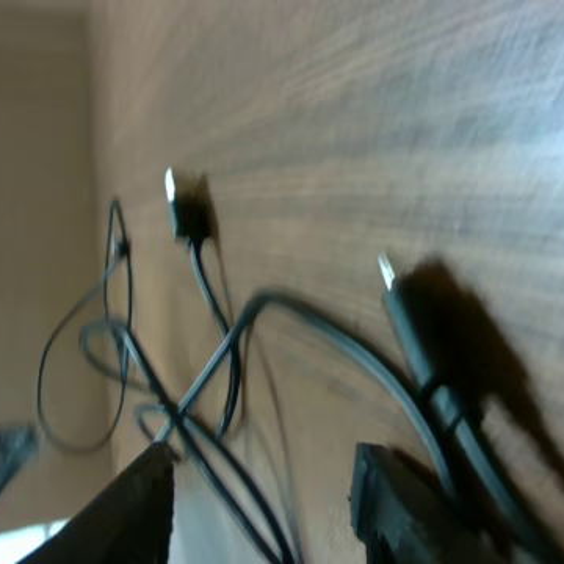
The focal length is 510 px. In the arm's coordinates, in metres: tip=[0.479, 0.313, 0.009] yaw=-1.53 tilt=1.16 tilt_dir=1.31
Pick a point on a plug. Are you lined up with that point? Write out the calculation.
Plug: at (191, 212)
Where the gripper would land if lowered straight down: (360, 447)
Error right in the picture ≈ -0.105 m
Error up in the picture ≈ 0.045 m
Picture right, in the arm's axes = (cos(yaw), sin(yaw)) = (cos(-1.53), sin(-1.53)) = (0.041, -0.999)
Picture up, in the arm's axes = (-sin(yaw), cos(yaw)) = (0.999, 0.041)
Move = error right * picture right + error up * picture up = -0.105 * (0.041, -0.999) + 0.045 * (0.999, 0.041) = (0.041, 0.107) m
New position = tip + move = (0.479, 0.313) + (0.041, 0.107) = (0.520, 0.420) m
Length of the move = sqrt(0.041^2 + 0.107^2) = 0.115 m
Lined up (within 0.02 m)? 0.115 >= 0.02, so no
